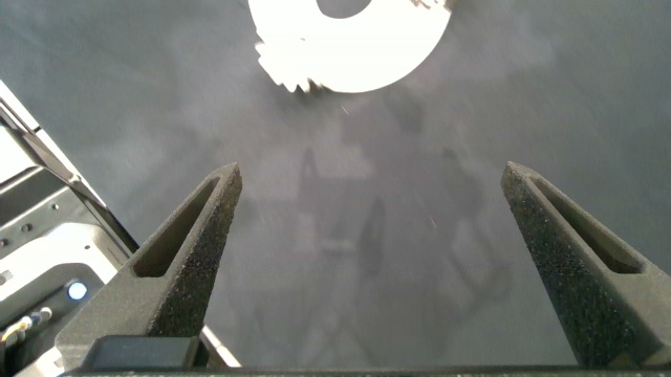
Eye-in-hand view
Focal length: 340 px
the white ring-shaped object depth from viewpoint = 24 cm.
